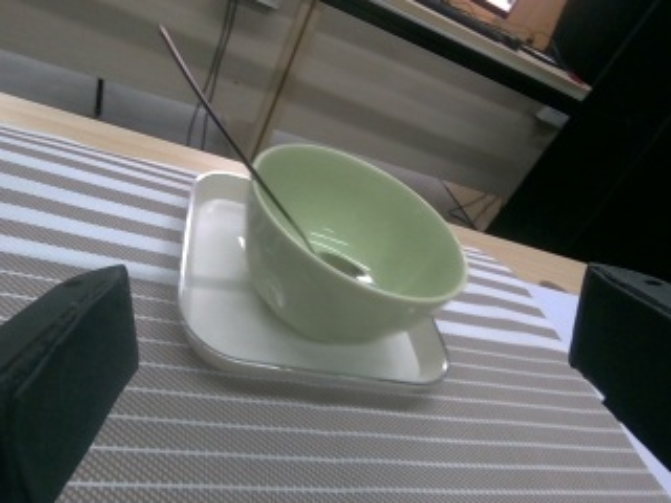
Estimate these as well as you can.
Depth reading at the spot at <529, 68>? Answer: about 122.6 cm
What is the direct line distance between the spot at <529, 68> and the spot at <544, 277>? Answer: about 94.2 cm
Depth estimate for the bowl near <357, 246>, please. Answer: about 29.1 cm
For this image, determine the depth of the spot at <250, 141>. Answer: about 146.9 cm
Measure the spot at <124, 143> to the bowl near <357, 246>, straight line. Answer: about 20.3 cm
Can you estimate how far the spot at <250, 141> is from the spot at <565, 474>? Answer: about 136.5 cm
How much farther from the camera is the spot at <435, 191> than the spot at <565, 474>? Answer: about 194.5 cm
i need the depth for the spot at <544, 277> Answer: about 49.0 cm
